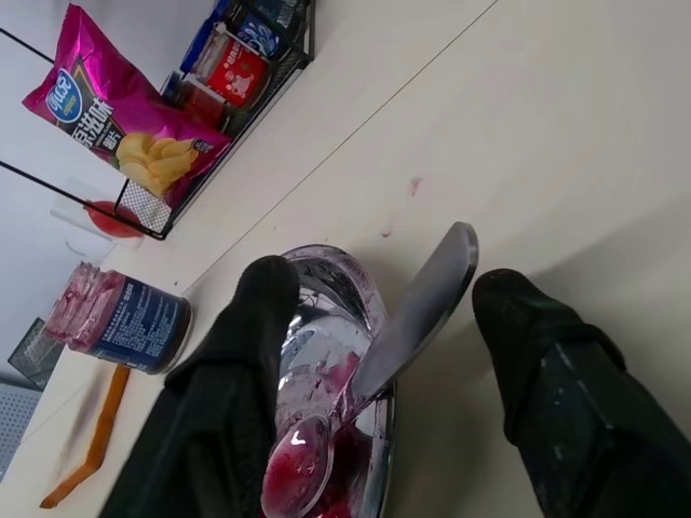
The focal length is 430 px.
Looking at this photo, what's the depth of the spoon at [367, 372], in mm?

It's 103 millimeters away.

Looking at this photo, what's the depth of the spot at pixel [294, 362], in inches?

6.9 inches from the camera.

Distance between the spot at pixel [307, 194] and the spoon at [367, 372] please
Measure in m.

roughly 0.163 meters

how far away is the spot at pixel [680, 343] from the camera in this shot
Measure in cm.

Looks like 7.8 centimeters.

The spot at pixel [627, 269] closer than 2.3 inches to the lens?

no

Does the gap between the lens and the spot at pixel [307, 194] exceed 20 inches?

no

